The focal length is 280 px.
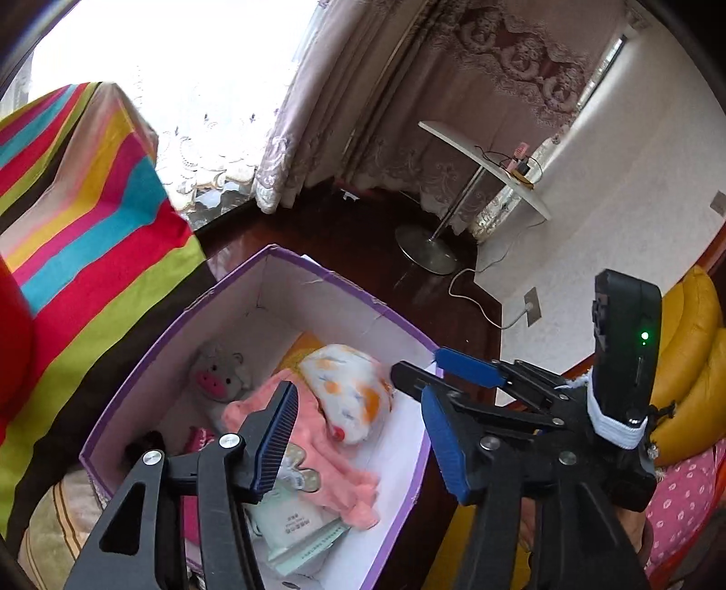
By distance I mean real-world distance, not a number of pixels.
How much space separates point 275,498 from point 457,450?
211 millimetres

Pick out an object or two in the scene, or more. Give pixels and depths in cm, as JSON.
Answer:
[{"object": "purple box", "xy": [345, 284], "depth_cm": 31.3}]

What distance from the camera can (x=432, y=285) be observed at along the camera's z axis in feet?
4.745

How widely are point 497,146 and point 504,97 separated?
1.023ft

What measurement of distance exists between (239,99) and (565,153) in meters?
1.578

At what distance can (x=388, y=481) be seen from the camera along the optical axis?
0.806 ft

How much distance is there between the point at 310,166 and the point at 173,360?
1228 millimetres

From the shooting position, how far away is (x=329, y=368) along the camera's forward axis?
30.5 centimetres

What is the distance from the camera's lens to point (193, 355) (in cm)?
25.3

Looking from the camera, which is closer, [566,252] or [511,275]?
[566,252]

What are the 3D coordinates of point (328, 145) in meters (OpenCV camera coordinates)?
(-0.148, -0.829, 1.223)

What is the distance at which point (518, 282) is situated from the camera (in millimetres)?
1352

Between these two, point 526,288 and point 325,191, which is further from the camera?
point 325,191

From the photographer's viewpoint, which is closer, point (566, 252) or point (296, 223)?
point (566, 252)

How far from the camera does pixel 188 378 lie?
0.259 m

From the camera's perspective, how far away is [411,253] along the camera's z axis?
4.953 feet

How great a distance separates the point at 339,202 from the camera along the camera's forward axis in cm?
160.9

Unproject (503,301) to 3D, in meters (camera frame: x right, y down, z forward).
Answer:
(0.841, -0.063, 1.472)
